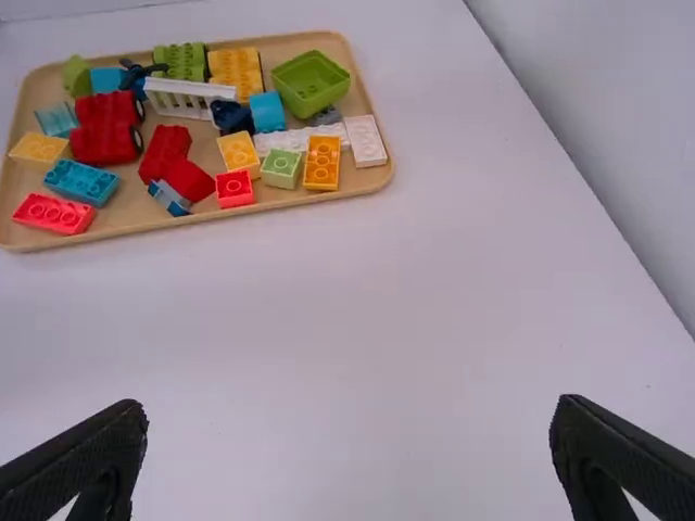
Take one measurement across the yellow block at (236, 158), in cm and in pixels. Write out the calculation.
True size ≈ 3.1 cm
Edges: (225, 162), (256, 151)
Size in the image = sqrt((256 - 225)^2 + (162 - 151)^2) = 33 px
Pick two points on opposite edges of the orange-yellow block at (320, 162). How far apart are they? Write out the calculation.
True size ≈ 3.4 cm
Edges: (305, 161), (339, 164)
Size in the image = sqrt((339 - 305)^2 + (164 - 161)^2) = 34 px
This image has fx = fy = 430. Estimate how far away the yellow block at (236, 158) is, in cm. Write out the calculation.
Depth = focal length * true size / size in the image = 430 * 3.1 / 33 = 40.4 cm
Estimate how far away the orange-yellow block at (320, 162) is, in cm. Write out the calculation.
Depth = focal length * true size / size in the image = 430 * 3.4 / 34 = 43.0 cm
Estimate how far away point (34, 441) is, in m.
0.30
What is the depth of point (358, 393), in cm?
32.4
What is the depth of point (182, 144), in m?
0.42
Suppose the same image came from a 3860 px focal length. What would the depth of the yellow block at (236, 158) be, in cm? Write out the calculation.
Depth = focal length * true size / size in the image = 3860 * 3.1 / 33 = 362.6 cm
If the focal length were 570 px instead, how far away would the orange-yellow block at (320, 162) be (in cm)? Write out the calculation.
Depth = focal length * true size / size in the image = 570 * 3.4 / 34 = 57.0 cm
